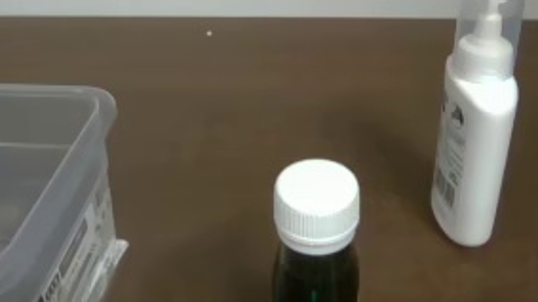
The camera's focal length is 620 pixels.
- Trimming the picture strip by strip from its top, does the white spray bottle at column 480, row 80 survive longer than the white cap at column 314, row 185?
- No.
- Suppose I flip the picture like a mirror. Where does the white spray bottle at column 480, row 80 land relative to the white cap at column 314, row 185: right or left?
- Left.
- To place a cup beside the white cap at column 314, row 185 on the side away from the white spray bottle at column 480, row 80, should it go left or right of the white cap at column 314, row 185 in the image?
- Left.
